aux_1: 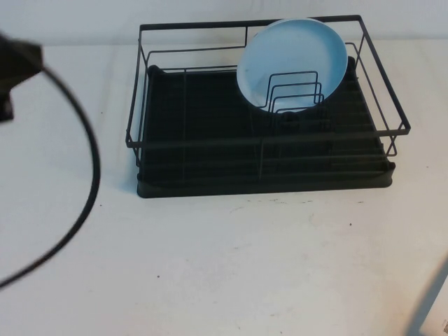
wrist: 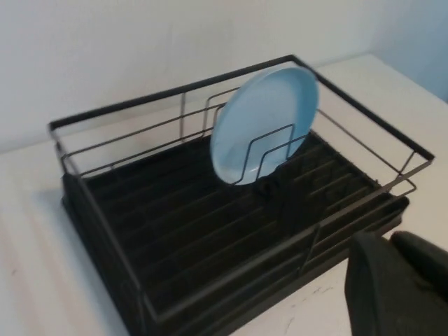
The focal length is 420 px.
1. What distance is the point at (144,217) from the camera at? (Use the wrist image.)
Its depth is about 22.3 inches.
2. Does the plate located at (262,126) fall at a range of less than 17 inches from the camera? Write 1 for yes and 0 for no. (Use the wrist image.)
0
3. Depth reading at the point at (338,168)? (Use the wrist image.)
About 25.7 inches.
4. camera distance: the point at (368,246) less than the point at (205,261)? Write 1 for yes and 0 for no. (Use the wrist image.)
1
